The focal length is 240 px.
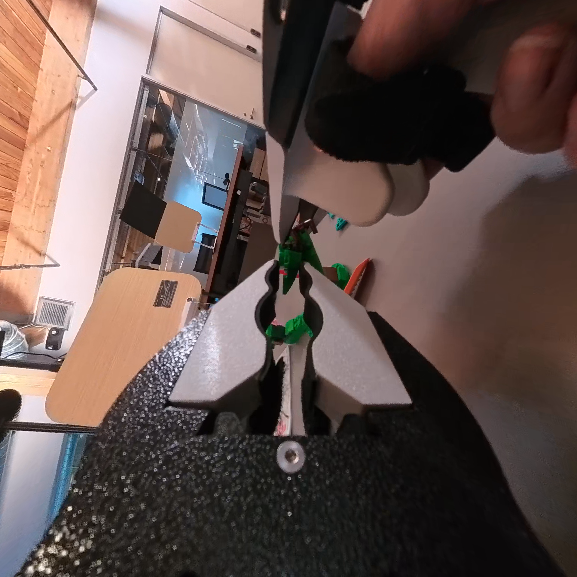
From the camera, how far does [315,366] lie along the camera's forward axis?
0.073 metres

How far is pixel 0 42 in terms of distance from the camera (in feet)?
8.120

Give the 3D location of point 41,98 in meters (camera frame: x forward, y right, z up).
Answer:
(3.003, -3.070, 2.354)

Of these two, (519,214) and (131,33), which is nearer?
(519,214)

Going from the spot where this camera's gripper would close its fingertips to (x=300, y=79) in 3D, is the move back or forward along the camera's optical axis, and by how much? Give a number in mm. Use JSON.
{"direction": "back", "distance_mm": 74}

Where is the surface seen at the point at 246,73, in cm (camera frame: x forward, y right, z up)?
(370.6, -64.2, 329.2)

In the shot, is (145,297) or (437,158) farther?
(145,297)

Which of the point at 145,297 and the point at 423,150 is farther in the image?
the point at 145,297

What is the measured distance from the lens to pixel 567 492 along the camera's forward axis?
74 mm

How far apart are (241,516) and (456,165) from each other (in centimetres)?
13.9

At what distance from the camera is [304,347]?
289 mm

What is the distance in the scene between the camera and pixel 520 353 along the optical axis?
9.3 cm

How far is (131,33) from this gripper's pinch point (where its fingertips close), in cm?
505.0

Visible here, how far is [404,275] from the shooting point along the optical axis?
16.0 centimetres

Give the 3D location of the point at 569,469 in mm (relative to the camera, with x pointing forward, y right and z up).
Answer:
(74, 86, -56)

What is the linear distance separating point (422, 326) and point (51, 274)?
4601 mm

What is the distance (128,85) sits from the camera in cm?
330.3

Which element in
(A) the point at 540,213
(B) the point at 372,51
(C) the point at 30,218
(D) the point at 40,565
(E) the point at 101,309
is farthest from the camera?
(C) the point at 30,218

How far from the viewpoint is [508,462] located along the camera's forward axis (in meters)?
0.088

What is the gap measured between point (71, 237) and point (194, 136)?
7.422ft

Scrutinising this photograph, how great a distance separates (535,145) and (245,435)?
0.359 ft

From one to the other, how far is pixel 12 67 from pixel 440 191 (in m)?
4.633

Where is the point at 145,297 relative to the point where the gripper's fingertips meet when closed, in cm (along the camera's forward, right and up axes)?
(41.9, -33.9, -3.7)

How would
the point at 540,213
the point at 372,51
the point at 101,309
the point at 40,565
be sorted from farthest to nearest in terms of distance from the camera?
the point at 101,309
the point at 540,213
the point at 372,51
the point at 40,565

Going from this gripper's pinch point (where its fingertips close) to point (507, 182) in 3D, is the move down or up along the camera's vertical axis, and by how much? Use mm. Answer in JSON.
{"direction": "up", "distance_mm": 34}

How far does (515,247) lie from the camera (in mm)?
103

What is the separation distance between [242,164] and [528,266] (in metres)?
1.955
